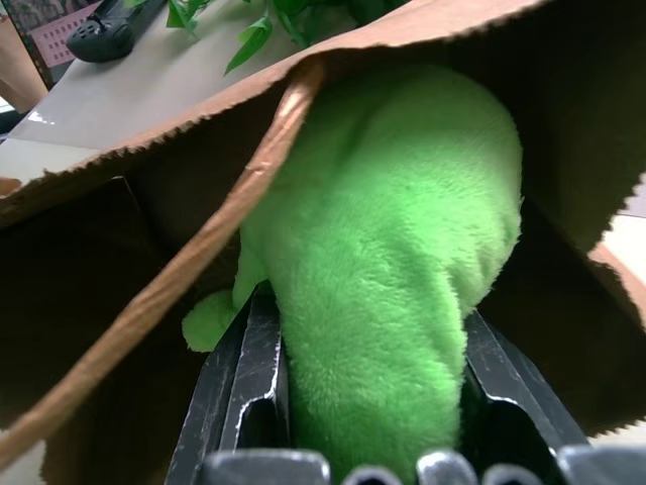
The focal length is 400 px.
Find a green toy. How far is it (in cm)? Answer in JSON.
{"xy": [389, 232], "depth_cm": 6.2}
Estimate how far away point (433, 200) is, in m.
0.064
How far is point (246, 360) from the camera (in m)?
0.063
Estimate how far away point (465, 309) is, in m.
0.065
